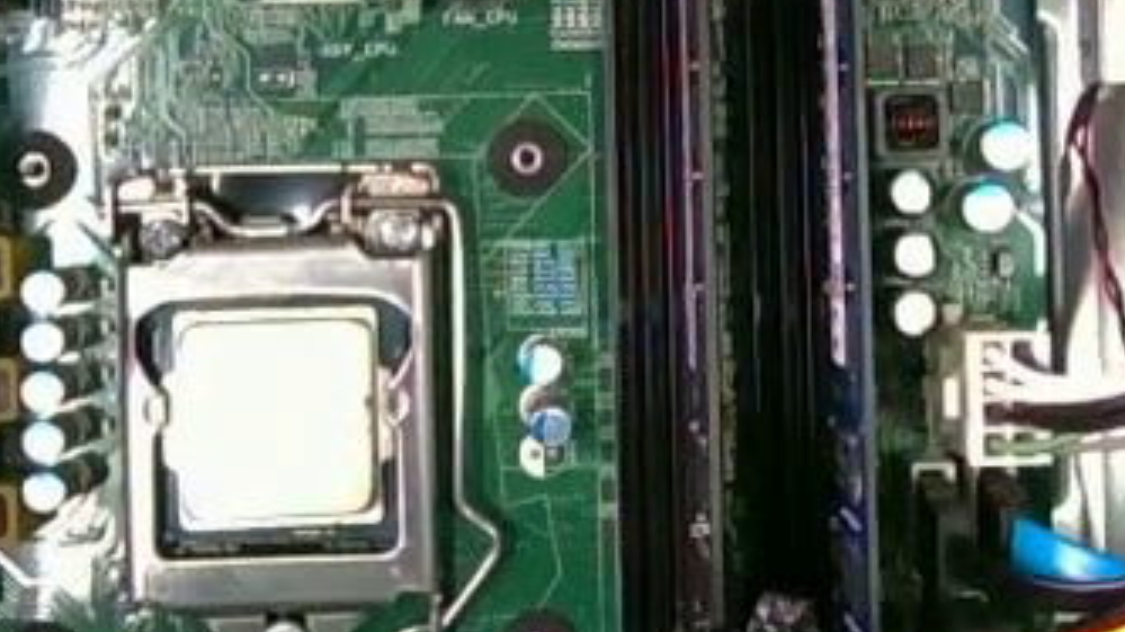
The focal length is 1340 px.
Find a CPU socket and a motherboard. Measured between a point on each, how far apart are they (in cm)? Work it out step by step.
CPU socket: pixel (285, 427), depth ≈ 19.9 cm
Motherboard: pixel (217, 326), depth ≈ 19.8 cm
Difference in the image plane ≈ 1.8 cm
Depth difference = 19.9 - 19.8 = 0.1 cm
Distance = √(difference in the image plane² + depth difference²) = √(1.8² + 0.1²) = 1.8 cm
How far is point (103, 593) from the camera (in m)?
0.202
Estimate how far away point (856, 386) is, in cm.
18.4
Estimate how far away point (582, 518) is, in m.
0.205
